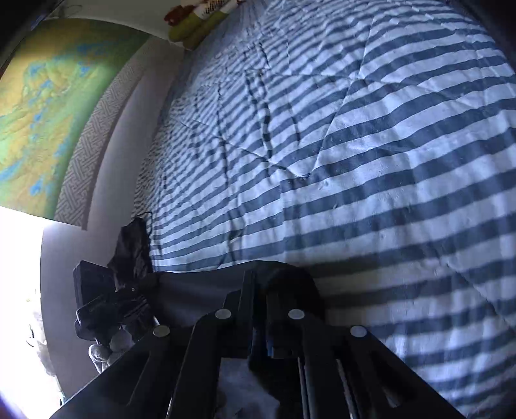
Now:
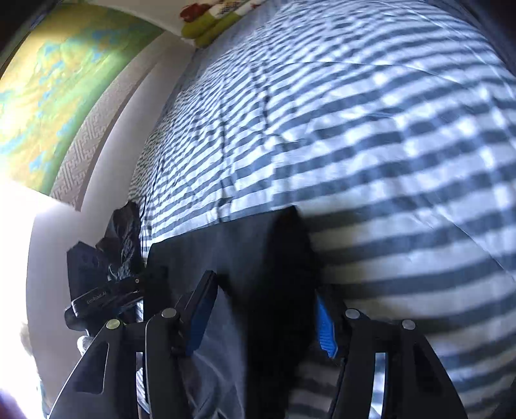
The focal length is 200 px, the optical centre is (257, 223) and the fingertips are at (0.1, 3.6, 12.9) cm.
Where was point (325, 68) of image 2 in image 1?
[328, 84]
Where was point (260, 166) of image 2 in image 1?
[267, 200]
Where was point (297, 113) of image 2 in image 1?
[302, 142]
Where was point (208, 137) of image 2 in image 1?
[209, 157]
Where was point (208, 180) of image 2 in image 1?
[215, 207]
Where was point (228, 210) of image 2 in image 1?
[239, 244]
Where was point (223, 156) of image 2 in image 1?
[227, 182]
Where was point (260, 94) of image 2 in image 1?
[259, 113]
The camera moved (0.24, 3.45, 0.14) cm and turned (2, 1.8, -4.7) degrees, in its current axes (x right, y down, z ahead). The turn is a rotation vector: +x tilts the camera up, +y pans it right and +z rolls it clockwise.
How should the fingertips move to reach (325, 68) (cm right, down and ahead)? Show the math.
Same point in image 1: (328, 84)
Lens distortion: too large to triangulate
Estimated depth: about 13.1 cm
Right of the camera: about 6.1 cm
Down from the camera: about -14.0 cm
From the fingertips = (right, down, depth) - fingertips = (6.1, -14.0, 13.1) - (0.1, 3.6, 12.9) = (6.0, -17.6, 0.2) cm
Would the fingertips close on that exact spot? no
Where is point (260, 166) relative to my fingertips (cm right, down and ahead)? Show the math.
Same point in image 1: (267, 200)
Lens distortion: small
Without the rotation = (267, 200) rotated by (-2, -1.8, 4.7) degrees = (262, 208)
Shift in y = 208 - 166 = 42 px
Pixels from centre = 208 - 223 = -15 px
Depth = (focal length * move down - pixels from centre * move ahead) / shift = (200 * 3.45 - (-15) * 0.14) / 42 = (690 - (-2.1)) / 42 = 692.1 / 42 = 16.5 cm
Right of the camera: about 0.2 cm
Down from the camera: about -4.9 cm
From the fingertips = (right, down, depth) - fingertips = (0.2, -4.9, 16.5) - (0.1, 3.6, 12.9) = (0.1, -8.5, 3.6) cm
Would the fingertips close on that exact spot? no
